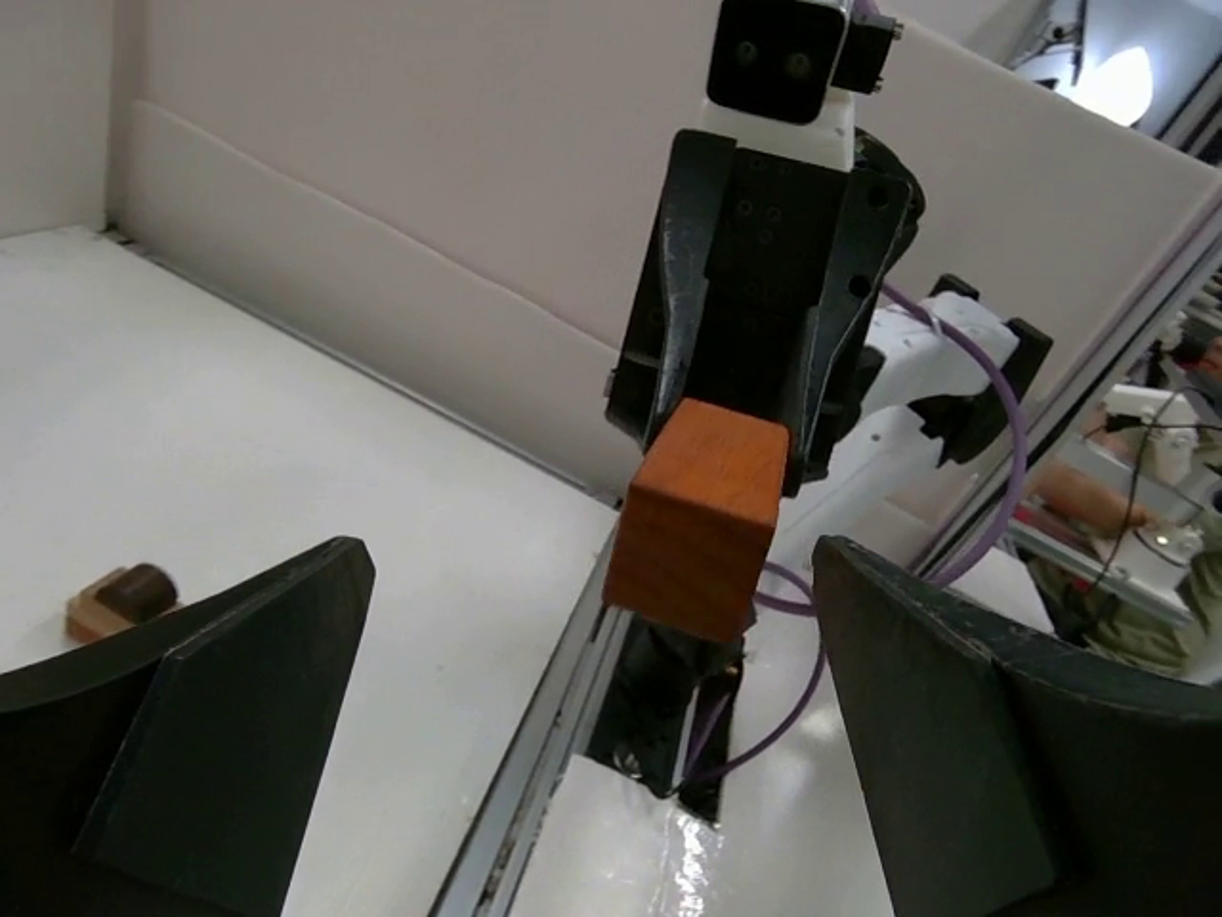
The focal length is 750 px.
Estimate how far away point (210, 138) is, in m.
0.823
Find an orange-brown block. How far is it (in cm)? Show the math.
Position in the image: (697, 520)
Opposite edges: (627, 498), (770, 539)
Size in pixels = √((770 − 627)² + (539 − 498)²) = 149 px
True size ≈ 2.9 cm
Distance from the camera = focal length × true size ÷ size in pixels = 750 × 2.9 ÷ 149 = 14.6 cm
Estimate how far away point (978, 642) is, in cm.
8.9
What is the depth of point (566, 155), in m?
0.748
